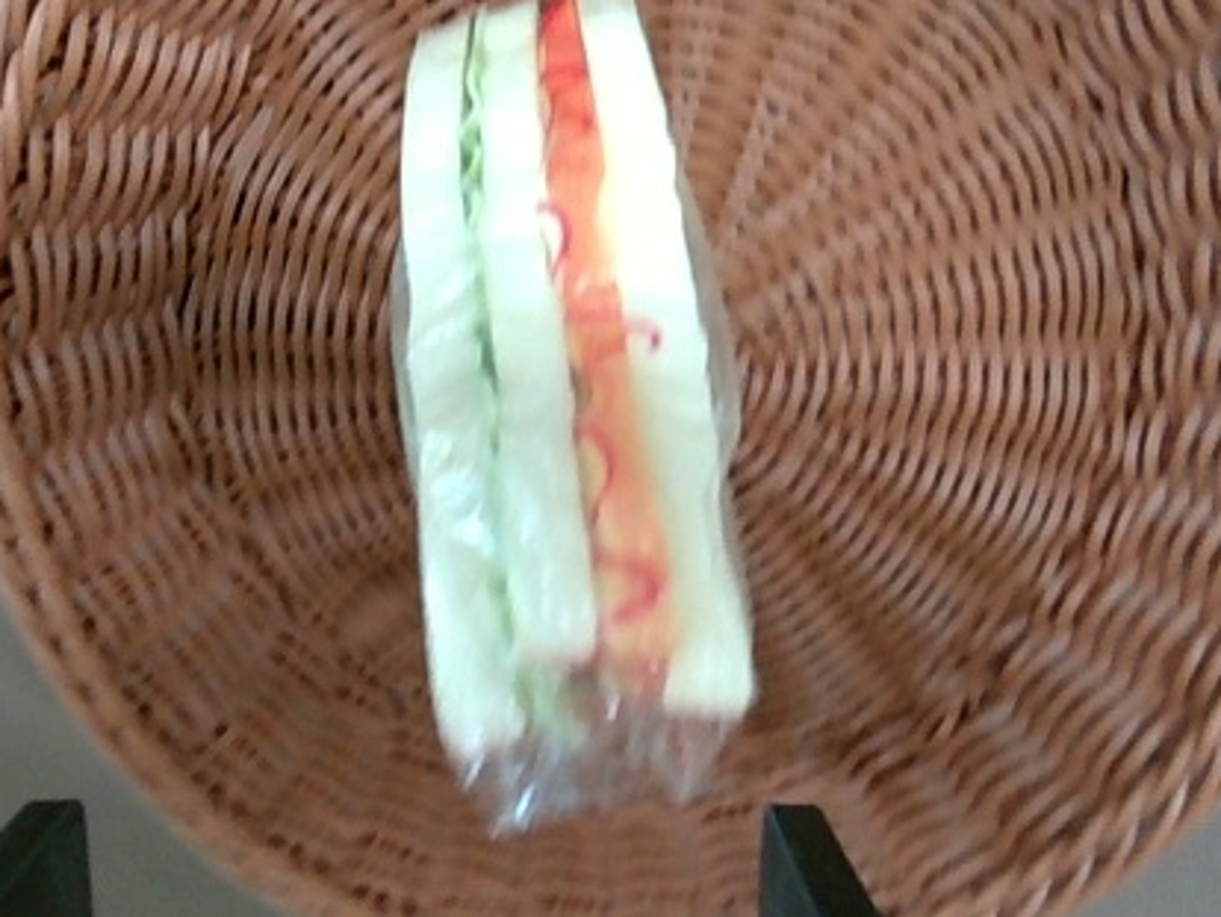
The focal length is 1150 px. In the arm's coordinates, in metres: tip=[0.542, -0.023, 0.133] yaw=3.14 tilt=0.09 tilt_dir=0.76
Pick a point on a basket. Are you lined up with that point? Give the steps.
Basket: pixel (1045, 42)
Where the gripper would land: (498, 553)
Error right in the image ≈ 0.120 m
Error up in the image ≈ 0.118 m
Image right, in the arm's axes = (cos(yaw), sin(yaw)) = (cos(3.14), sin(3.14)) = (-1.000, 0.002)
Image up, in the arm's axes = (-sin(yaw), cos(yaw)) = (-0.002, -1.000)
Move = error right × image right + error up × image up = 0.120 × (-1.000, 0.002) + 0.118 × (-0.002, -1.000) = (-0.120, -0.118) m
Target = tip + move = (0.542, -0.023) + (-0.120, -0.118) = (0.422, -0.141) m
Distance to move = √((-0.120)² + (-0.118)²) = 0.168 m
Lined up (within 0.02 m)? 0.168 ≥ 0.02, so no
